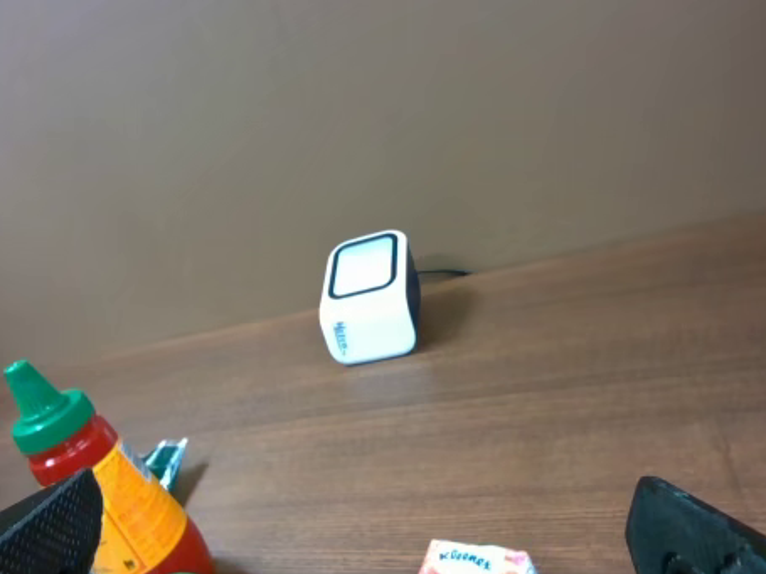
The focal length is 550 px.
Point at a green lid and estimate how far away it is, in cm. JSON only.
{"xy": [58, 411], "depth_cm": 28.6}
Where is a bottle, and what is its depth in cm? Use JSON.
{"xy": [152, 547], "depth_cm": 30.9}
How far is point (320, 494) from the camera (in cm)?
39.3
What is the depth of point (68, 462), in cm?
28.5
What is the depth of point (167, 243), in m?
0.71
